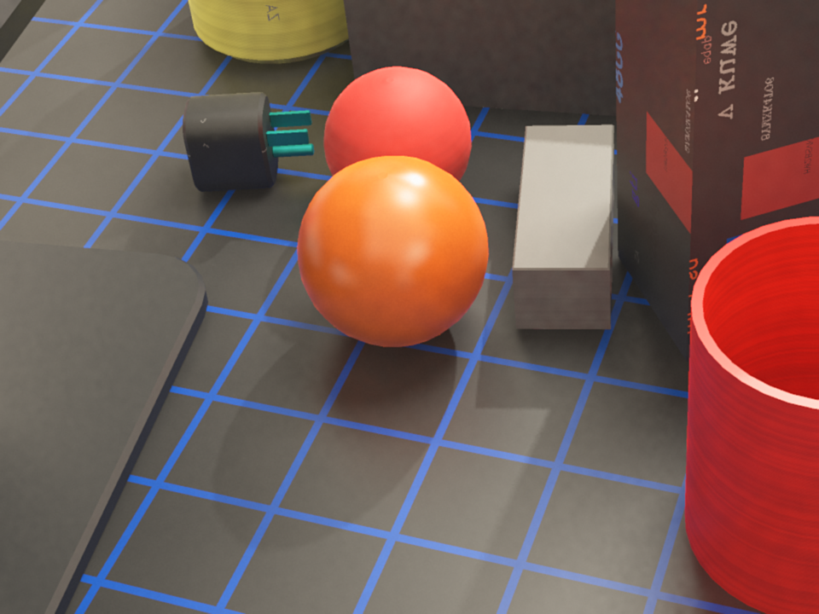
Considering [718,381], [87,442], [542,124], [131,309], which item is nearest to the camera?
[718,381]

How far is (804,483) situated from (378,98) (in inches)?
9.27

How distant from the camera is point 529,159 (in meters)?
0.595

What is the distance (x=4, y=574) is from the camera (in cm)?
49.6

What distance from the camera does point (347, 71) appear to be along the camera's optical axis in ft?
2.307

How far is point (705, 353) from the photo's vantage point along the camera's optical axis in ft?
1.408

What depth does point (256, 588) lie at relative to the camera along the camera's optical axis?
19.50 inches

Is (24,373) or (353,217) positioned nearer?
(353,217)

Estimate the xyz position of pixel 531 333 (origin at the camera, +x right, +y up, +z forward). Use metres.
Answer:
(0.043, -0.009, 0.569)

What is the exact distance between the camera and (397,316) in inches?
20.99

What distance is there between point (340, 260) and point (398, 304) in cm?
2.4

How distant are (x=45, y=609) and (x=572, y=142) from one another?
10.18 inches

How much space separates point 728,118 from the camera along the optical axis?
48.5 centimetres

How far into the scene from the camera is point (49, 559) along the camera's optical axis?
499mm

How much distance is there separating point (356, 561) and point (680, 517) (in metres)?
0.103

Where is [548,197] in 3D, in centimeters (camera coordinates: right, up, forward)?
(5.1, 4.0, 57.8)

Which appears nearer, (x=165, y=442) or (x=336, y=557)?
(x=336, y=557)

